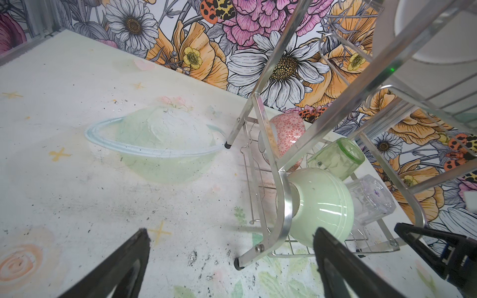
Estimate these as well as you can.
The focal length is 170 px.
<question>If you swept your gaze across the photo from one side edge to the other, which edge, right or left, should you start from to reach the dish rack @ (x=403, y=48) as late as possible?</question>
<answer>left</answer>
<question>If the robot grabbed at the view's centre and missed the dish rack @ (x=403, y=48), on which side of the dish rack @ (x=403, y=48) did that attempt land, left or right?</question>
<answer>left</answer>
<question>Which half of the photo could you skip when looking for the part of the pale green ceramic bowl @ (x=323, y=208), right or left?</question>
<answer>left</answer>
